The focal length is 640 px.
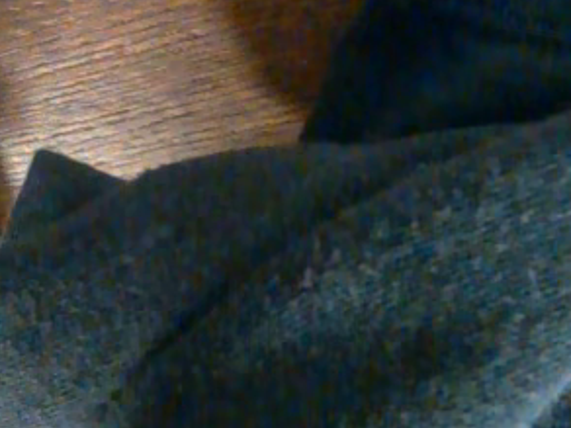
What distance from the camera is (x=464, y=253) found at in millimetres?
76

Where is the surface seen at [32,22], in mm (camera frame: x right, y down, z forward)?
(-44, -33, 107)

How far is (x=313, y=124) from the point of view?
11.5 cm

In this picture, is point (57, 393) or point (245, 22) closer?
point (57, 393)

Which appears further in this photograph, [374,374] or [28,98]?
[28,98]

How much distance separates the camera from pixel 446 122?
0.109 metres

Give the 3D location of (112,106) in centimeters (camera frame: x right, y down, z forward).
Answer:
(-3.2, -2.0, 11.5)

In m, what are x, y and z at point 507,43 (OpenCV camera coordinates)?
(0.033, -0.025, 0.104)

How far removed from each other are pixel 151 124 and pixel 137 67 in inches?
0.42

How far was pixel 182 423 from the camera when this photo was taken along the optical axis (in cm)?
7.1

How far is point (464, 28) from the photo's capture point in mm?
105

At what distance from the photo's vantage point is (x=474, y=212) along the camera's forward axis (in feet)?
0.246

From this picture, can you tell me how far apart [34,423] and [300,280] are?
0.145 ft

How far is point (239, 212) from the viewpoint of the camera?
0.076 metres

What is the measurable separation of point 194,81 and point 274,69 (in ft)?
0.046

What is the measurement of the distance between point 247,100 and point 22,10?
42 millimetres

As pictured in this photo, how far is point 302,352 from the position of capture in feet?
0.238

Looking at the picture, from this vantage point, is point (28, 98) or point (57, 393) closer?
point (57, 393)

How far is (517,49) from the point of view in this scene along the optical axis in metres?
0.104
